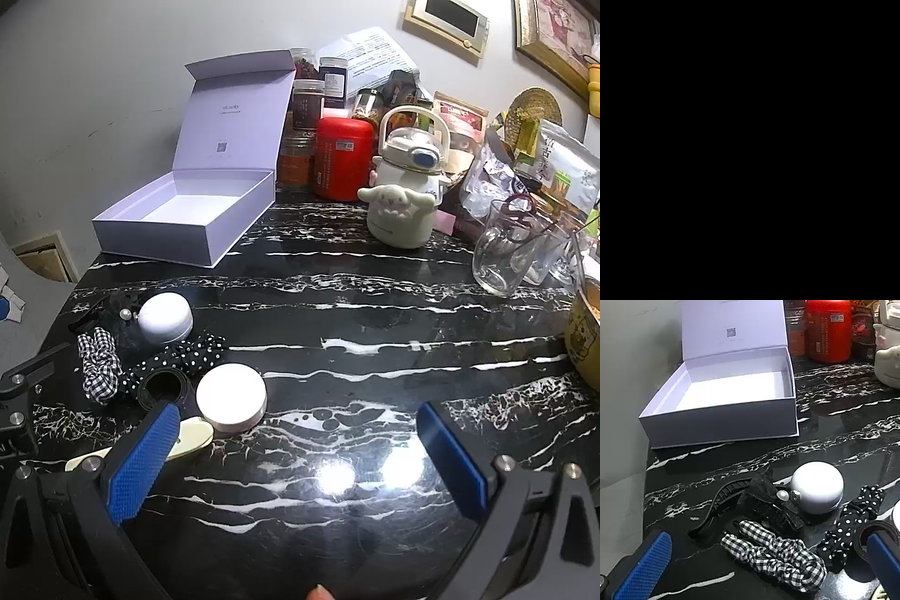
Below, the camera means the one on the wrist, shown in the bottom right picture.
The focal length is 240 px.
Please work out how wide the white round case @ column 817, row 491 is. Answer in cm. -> 5.0 cm or so.
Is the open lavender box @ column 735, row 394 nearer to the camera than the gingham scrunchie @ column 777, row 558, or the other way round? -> The gingham scrunchie is closer to the camera.
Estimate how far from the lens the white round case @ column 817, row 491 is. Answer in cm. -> It's about 20.4 cm away.
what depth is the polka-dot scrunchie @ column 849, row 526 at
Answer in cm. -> Close to 18.5 cm.
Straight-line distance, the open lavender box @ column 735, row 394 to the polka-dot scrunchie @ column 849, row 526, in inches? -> I'd say 12.5 in.
